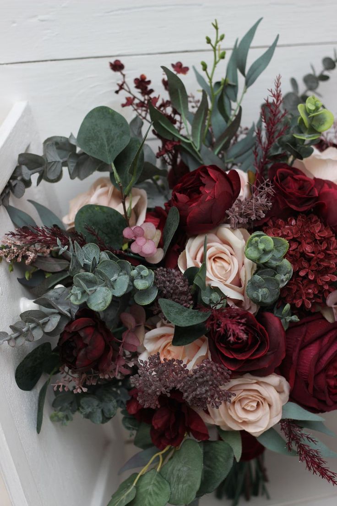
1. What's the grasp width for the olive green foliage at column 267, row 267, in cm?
4.1 cm.
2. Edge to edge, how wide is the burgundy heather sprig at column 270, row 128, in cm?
2.7 cm.
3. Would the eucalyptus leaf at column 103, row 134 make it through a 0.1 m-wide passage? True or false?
True.
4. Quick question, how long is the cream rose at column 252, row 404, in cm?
8.1 cm.
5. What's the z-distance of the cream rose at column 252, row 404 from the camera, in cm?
60.5 cm.
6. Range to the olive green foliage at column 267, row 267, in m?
0.598 m.
